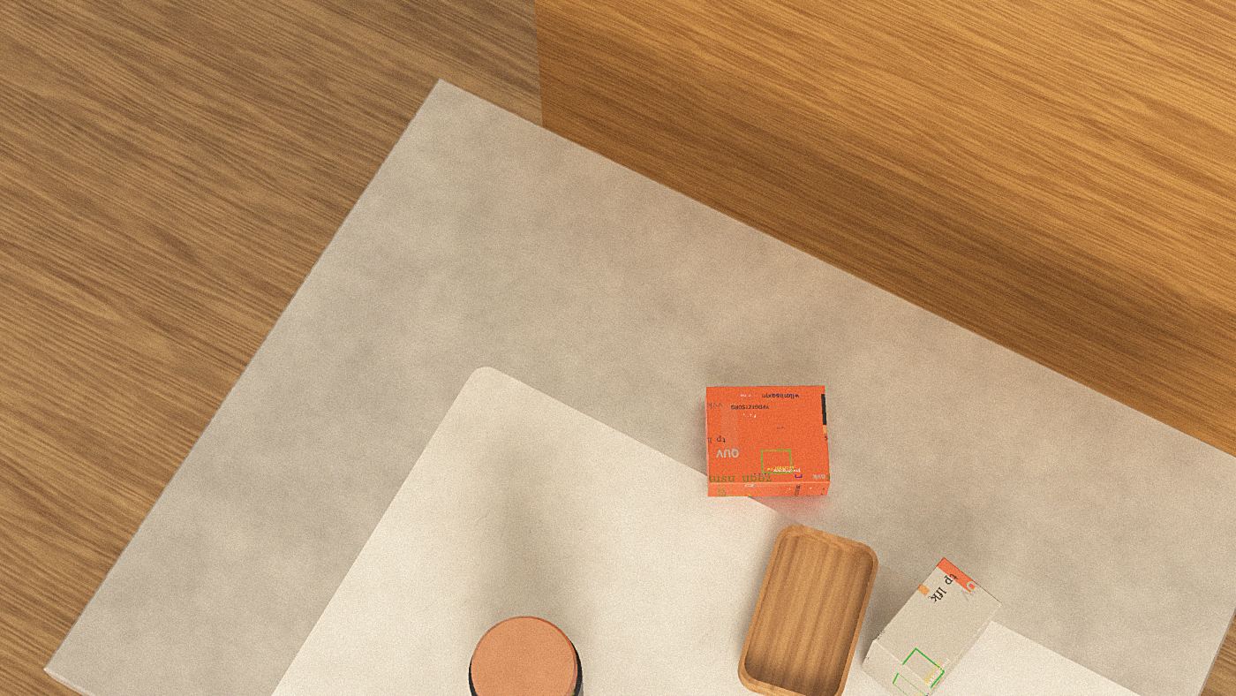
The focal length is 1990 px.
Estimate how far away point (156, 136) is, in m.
2.52
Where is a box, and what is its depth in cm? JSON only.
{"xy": [766, 441], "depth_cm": 141.3}
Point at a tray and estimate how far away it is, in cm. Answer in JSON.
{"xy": [808, 615], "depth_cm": 138.7}
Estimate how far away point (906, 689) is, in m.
1.33
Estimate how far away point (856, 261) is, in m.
1.84
